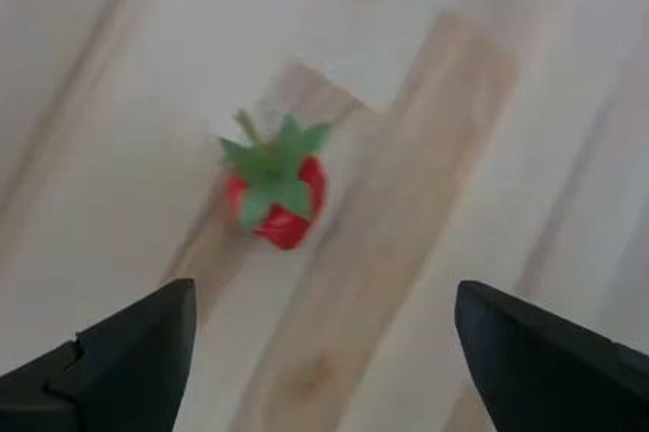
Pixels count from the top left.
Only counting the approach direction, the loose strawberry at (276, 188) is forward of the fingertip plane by 4 centimeters.
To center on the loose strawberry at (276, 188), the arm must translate left.
